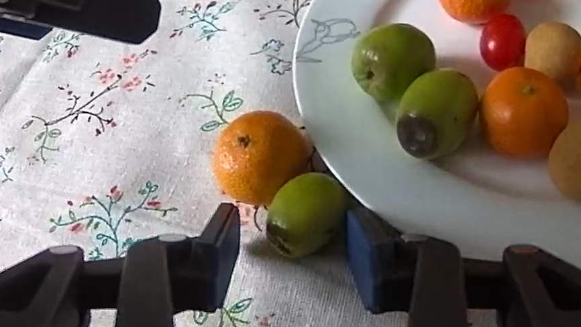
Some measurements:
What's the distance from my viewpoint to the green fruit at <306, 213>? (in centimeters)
~15.3 cm
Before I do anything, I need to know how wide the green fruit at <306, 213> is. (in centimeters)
~3.0 cm
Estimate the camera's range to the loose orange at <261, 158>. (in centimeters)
~16.9 cm
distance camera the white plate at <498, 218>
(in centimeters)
~14.8 cm
